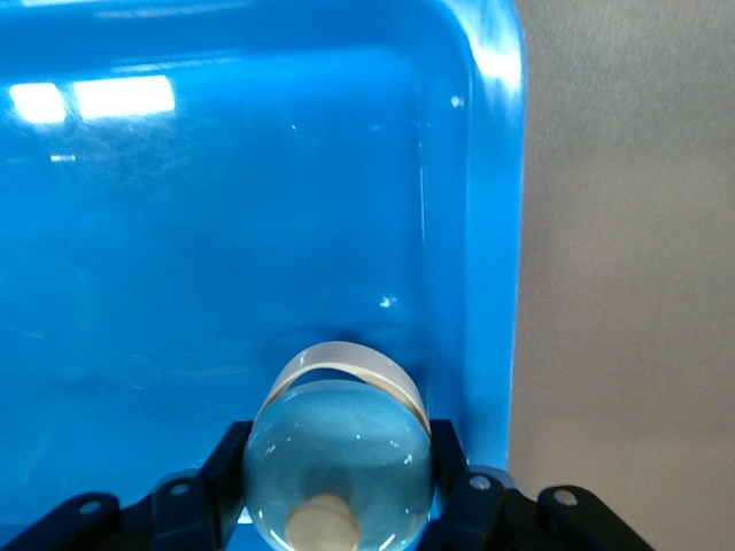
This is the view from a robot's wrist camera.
(1) Roughly how far is the spot at pixel (303,116) from the spot at pixel (686,457) in the actual scene? No need to be exact.
Solution: Around 20 centimetres, point to point.
(2) is the camera less than 10 centimetres away from the spot at pixel (674,317)
Write 1 for yes and 0 for no.
Solution: 0
(3) Find the depth of the spot at pixel (690,417). No need to be exact.
Solution: 17 centimetres or so.
(4) How far away does the spot at pixel (31,297) sit from the point where this was shot? No need to be exact.
Solution: I'd say 17 centimetres.
(5) The spot at pixel (686,457) and the spot at pixel (418,56): which of them is farther from the lens?
Solution: I'd go with the spot at pixel (686,457).
(6) Where along the depth axis is the spot at pixel (573,87), counting from the camera? No need to be exact.
Solution: The spot at pixel (573,87) sits about 13 centimetres away.
(7) Length of the straight line joining the spot at pixel (418,56) and the spot at pixel (690,417)? No need to be exact.
Solution: Estimated: 17 centimetres.
(8) what is distance of the spot at pixel (303,116) to the camera
No need to be exact.
Solution: Depth: 14 centimetres.
